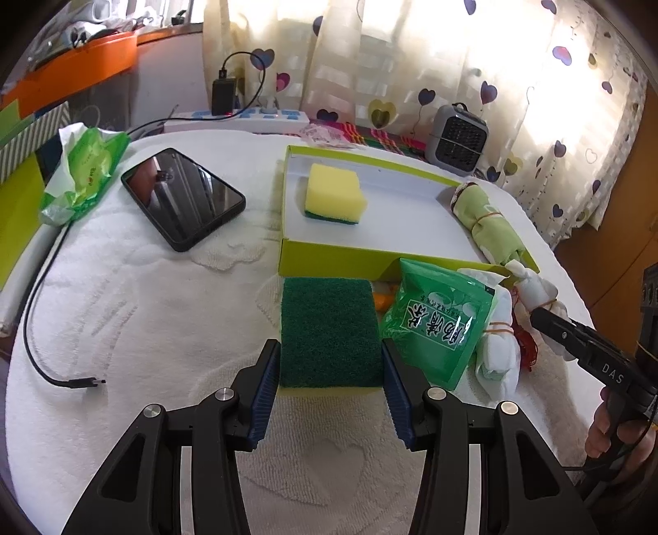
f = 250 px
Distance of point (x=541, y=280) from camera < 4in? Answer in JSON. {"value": false}
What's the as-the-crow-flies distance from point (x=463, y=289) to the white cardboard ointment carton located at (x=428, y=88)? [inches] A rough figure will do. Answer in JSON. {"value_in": null}
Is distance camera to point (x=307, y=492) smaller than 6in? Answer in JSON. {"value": true}
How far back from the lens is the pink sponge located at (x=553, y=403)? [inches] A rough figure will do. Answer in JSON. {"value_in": null}
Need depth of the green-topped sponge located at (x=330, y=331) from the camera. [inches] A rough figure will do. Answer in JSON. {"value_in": 4}
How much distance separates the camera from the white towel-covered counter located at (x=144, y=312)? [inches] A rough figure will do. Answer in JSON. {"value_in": 5}
